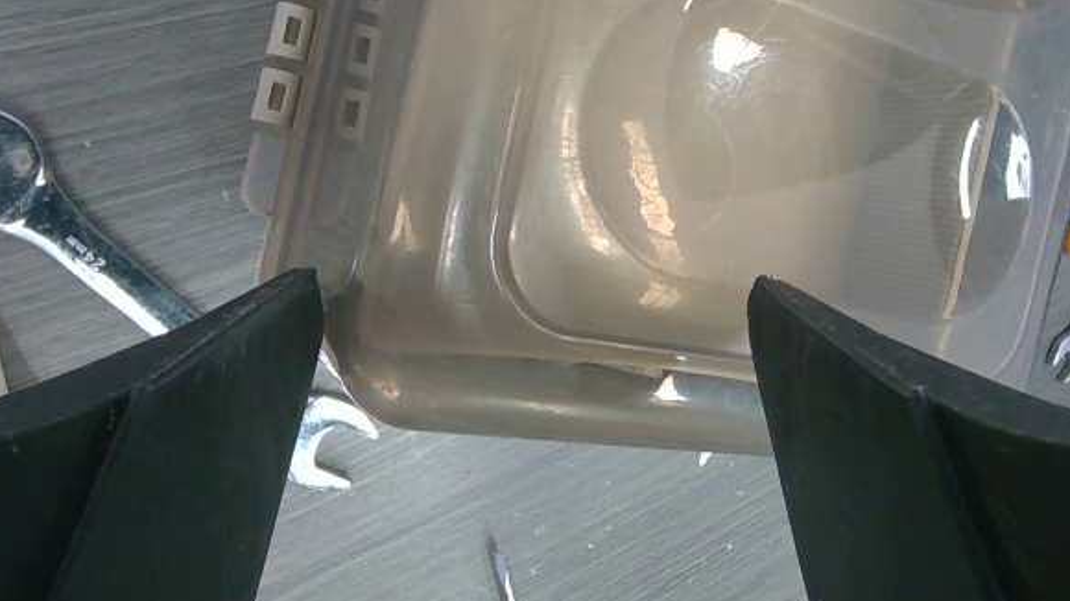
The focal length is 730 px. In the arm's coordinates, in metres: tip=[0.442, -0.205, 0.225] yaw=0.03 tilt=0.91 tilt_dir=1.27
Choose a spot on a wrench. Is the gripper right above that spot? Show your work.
Wrench: pixel (17, 200)
Where the gripper would land: (534, 286)
Offset right in the picture ~ -0.138 m
Offset up in the picture ~ 0.011 m
Picture right, in the arm's axes = (cos(yaw), sin(yaw)) = (cos(0.03), sin(0.03)) = (1.000, 0.030)
Picture up, in the arm's axes = (-sin(yaw), cos(yaw)) = (-0.030, 1.000)
Move = offset right * picture right + offset up * picture up = -0.138 * (1.000, 0.030) + 0.011 * (-0.030, 1.000) = (-0.138, 0.007) m
Goal = tip + move = (0.442, -0.205) + (-0.138, 0.007) = (0.304, -0.198) m
Distance to move = sqrt((-0.138)**2 + 0.007**2) = 0.138 m
Lined up (within 0.02 m)? 0.138 >= 0.02, so no
